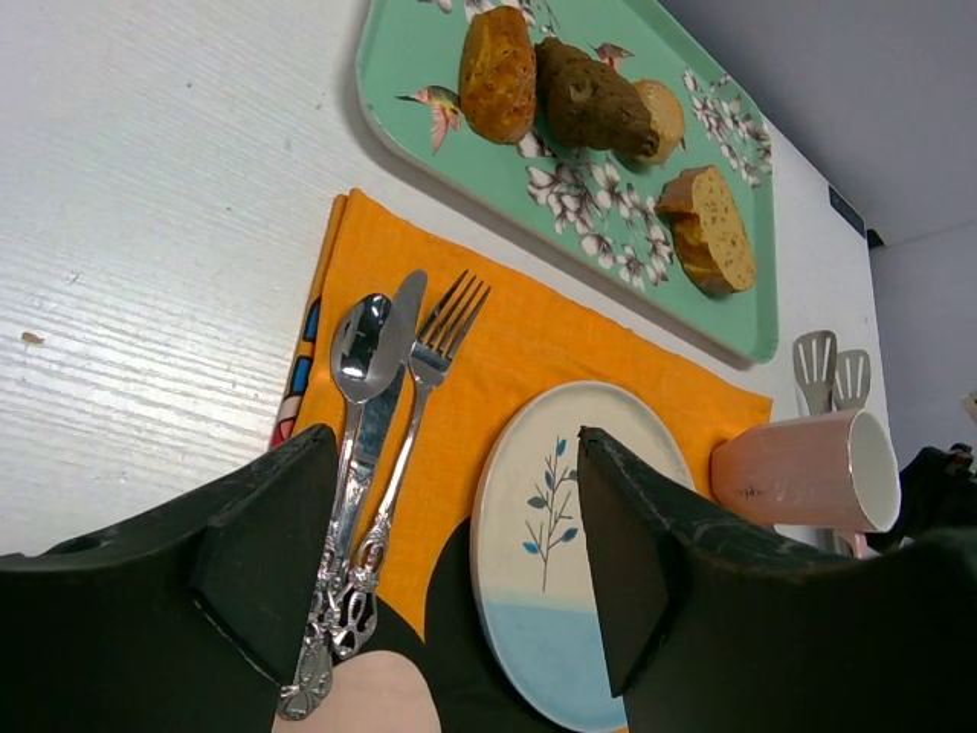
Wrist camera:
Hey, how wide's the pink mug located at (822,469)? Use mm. 75 mm
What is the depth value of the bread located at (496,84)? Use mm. 373 mm
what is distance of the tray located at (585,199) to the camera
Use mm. 447 mm
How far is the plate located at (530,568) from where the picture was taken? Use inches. 13.3 in
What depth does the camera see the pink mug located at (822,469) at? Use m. 0.398 m
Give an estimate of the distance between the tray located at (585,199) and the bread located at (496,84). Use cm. 11.2 cm
